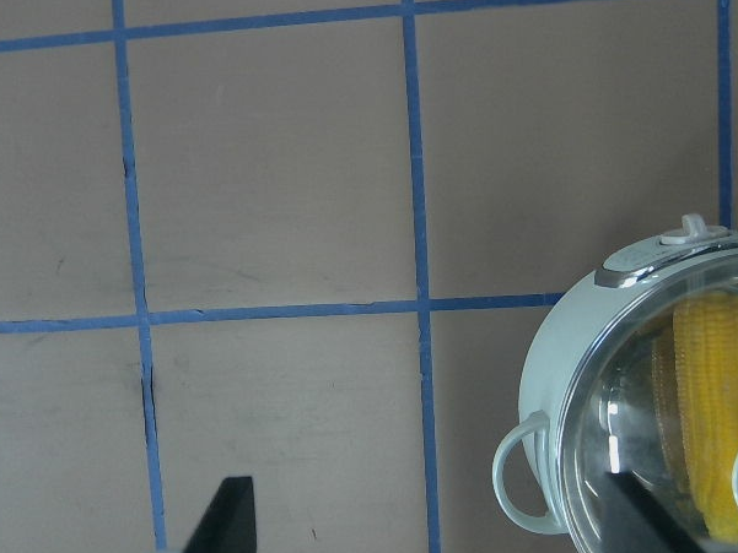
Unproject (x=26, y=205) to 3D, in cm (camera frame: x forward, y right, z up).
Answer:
(49.7, -29.6, 6.2)

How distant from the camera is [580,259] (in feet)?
1.50

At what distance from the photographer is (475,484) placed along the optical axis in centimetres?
47.5

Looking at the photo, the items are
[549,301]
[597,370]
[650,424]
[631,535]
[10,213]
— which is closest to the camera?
[631,535]

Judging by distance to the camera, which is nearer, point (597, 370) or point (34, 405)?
point (597, 370)

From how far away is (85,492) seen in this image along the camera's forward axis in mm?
509

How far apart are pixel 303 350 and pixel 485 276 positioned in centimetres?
16.4

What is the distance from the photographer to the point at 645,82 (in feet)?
1.45

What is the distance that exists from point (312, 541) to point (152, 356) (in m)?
0.21

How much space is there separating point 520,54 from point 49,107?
0.40 metres

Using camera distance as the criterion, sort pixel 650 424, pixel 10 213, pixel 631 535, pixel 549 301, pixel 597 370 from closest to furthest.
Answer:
1. pixel 631 535
2. pixel 597 370
3. pixel 650 424
4. pixel 549 301
5. pixel 10 213

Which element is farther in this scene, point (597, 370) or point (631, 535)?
point (597, 370)

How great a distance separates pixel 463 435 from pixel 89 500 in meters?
0.34

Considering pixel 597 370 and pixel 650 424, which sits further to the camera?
pixel 650 424

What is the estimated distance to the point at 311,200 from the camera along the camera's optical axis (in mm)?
474

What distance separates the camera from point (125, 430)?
502mm

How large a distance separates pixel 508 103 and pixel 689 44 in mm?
145

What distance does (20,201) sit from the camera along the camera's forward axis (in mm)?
498

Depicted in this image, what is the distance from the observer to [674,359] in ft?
1.26

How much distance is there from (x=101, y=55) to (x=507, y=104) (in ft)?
1.12

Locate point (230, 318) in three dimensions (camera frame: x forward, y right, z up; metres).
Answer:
(0.486, -0.118, -0.036)

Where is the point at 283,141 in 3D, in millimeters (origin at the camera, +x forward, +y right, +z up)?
(473, -71, 112)

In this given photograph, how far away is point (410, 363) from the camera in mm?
474
